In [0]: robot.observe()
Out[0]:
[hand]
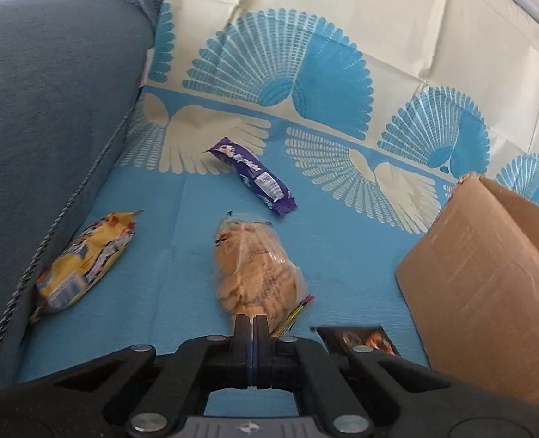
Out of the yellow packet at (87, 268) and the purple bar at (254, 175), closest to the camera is the yellow packet.
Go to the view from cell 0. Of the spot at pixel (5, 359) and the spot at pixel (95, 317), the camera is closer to the spot at pixel (5, 359).
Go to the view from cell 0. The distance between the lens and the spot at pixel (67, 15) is 8 inches.
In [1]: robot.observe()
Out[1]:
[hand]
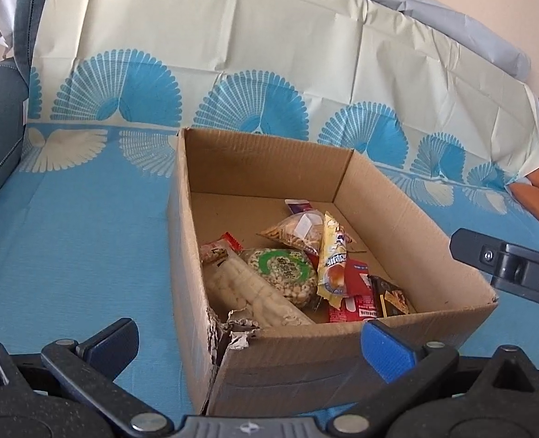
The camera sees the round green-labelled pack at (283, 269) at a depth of 15 inches.
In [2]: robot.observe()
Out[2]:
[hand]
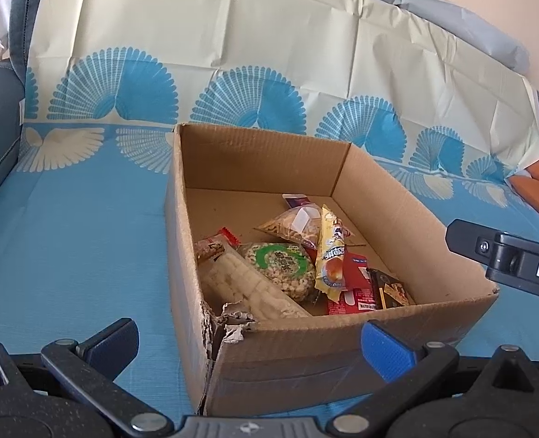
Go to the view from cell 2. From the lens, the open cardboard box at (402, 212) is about 17 inches away.
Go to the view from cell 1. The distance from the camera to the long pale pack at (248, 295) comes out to 12 inches.
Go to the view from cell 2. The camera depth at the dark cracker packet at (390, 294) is 14 inches.
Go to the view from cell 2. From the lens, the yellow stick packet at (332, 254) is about 14 inches away.
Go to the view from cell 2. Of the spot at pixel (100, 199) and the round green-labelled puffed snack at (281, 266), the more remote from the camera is the spot at pixel (100, 199).
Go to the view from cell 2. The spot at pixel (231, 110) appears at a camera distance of 28 inches.
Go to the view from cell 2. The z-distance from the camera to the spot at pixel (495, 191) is 38 inches.
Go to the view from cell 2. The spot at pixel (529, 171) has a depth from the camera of 42 inches.
